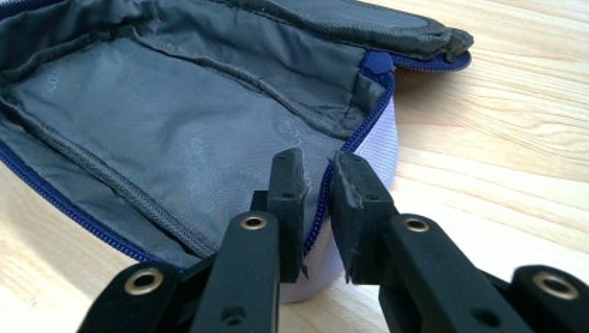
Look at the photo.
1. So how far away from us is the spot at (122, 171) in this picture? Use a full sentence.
The camera is separated from the spot at (122, 171) by 15.2 centimetres.
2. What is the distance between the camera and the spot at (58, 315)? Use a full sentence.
In camera coordinates, the spot at (58, 315) has a depth of 11.8 centimetres.
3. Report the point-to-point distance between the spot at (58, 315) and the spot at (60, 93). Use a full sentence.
Taking depth into account, the spot at (58, 315) and the spot at (60, 93) are 13.4 centimetres apart.
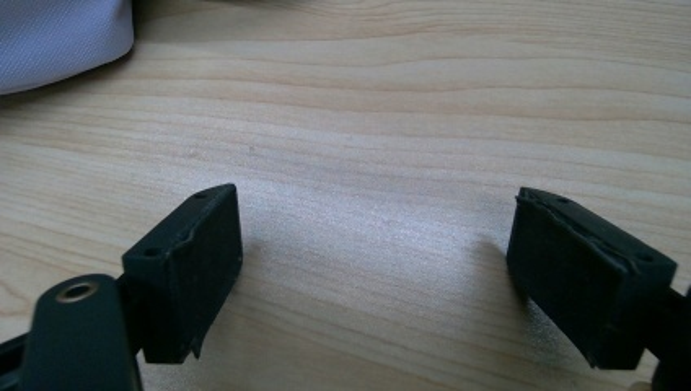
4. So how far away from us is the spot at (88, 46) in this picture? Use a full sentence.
The camera is separated from the spot at (88, 46) by 12.4 centimetres.
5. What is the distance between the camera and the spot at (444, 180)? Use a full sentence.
In camera coordinates, the spot at (444, 180) has a depth of 11.4 centimetres.
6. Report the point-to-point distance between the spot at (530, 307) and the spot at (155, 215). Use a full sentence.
Taking depth into account, the spot at (530, 307) and the spot at (155, 215) are 11.2 centimetres apart.
